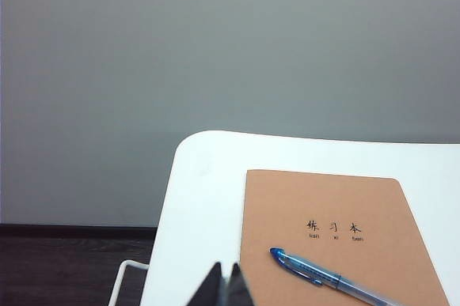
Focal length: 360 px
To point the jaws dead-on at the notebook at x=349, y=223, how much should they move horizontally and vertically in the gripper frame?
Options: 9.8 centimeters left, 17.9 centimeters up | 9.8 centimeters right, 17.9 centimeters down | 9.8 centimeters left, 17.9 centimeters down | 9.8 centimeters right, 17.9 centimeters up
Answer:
9.8 centimeters right, 17.9 centimeters down
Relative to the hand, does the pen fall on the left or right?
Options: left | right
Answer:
right
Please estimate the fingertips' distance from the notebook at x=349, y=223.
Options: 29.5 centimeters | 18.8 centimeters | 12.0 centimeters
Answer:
29.5 centimeters
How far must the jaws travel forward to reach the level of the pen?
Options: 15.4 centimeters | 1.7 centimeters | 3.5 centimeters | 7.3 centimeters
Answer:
15.4 centimeters
